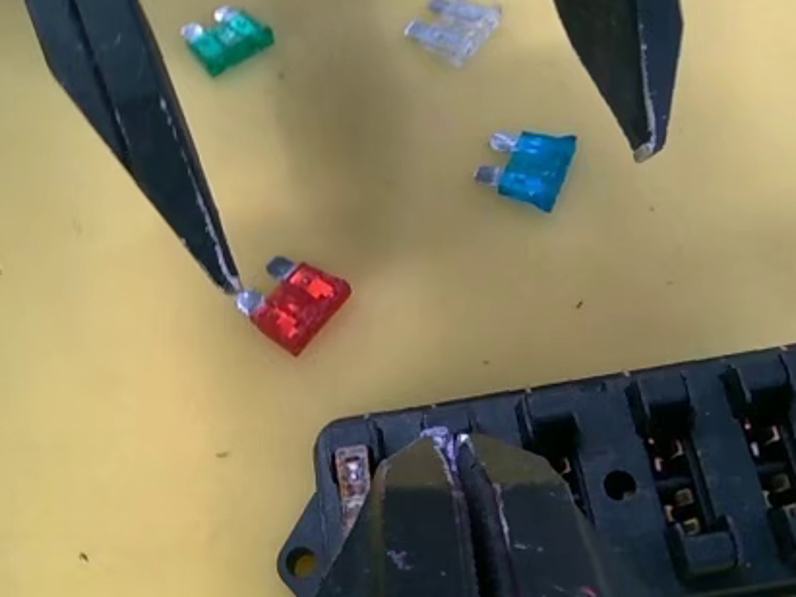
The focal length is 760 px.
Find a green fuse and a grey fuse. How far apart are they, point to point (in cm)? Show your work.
Green fuse: pixel (229, 47), depth ≈ 18.3 cm
Grey fuse: pixel (456, 26), depth ≈ 18.7 cm
Offset in the image plane ≈ 5.6 cm
Depth offset = 18.7 - 18.3 = 0.4 cm
Straight-line distance = √(offset in the image plane² + depth offset²) = √(5.6² + 0.4²) = 5.6 cm
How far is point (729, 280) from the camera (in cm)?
15.7
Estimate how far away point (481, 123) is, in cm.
17.6
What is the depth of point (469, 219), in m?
0.17
